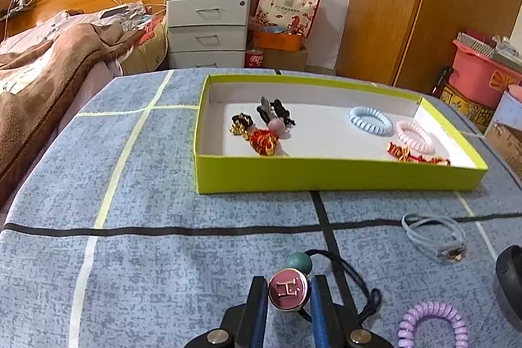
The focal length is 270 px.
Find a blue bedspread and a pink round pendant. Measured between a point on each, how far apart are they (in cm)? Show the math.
Blue bedspread: pixel (81, 289), depth ≈ 12.0 cm
Pink round pendant: pixel (287, 285), depth ≈ 12.4 cm
Offset across the image ≈ 12.0 cm
Depth offset = 12.4 − 12.0 = 0.4 cm
Total distance = √(offset across the image² + depth offset²) = √(12.0² + 0.4²) = 12.0 cm
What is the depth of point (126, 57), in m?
0.72
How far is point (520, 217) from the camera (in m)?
0.23
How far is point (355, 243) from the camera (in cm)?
17.4
